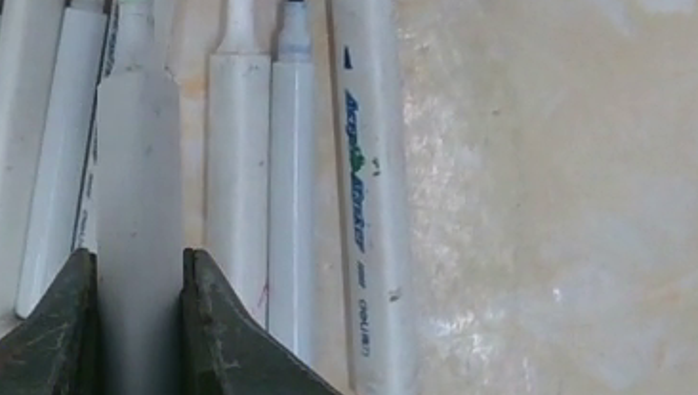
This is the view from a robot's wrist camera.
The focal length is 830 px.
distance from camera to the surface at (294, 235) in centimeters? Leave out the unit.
17.2
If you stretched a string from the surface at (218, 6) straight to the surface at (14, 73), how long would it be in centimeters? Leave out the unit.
4.5
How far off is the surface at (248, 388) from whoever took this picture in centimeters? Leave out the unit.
8.6
